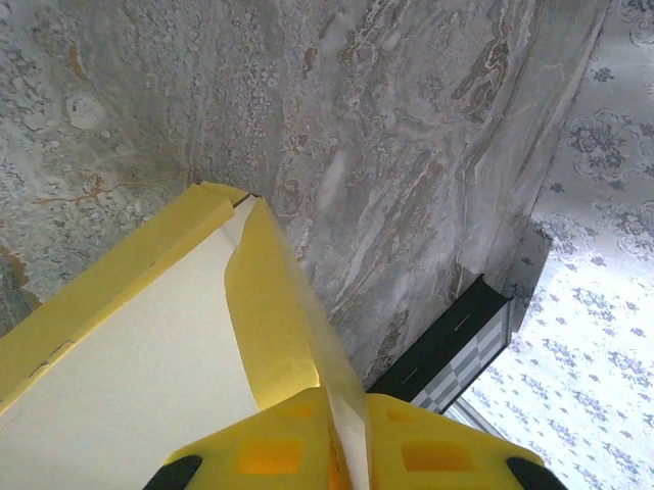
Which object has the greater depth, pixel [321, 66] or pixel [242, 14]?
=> Comparing pixel [242, 14] and pixel [321, 66], the more distant object is pixel [321, 66].
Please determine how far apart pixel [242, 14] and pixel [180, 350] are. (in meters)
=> The distance separating pixel [242, 14] and pixel [180, 350] is roughly 0.158 meters.
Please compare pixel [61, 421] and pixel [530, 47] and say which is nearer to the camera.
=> From the camera's viewpoint, the closer of pixel [61, 421] and pixel [530, 47] is pixel [61, 421].
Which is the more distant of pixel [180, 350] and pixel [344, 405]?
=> Checking pixel [180, 350] against pixel [344, 405], the farther from the camera turns out to be pixel [180, 350].
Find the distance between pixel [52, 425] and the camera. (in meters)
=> In this image, the depth of pixel [52, 425] is roughly 0.179 meters.
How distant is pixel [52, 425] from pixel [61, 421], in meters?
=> A string stretched from pixel [61, 421] to pixel [52, 425] would measure 0.004 meters.
